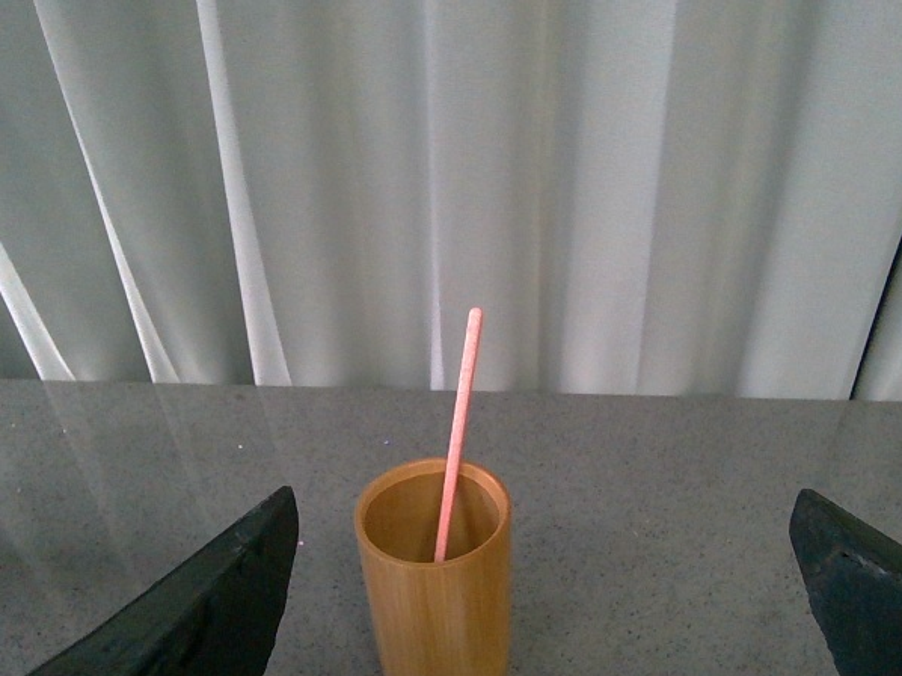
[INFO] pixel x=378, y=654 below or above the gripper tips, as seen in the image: below
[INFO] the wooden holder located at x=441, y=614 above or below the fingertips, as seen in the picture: below
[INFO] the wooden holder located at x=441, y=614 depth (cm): 29.9
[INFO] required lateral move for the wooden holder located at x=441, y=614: left
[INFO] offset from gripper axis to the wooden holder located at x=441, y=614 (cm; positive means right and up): (-2.9, -18.6)
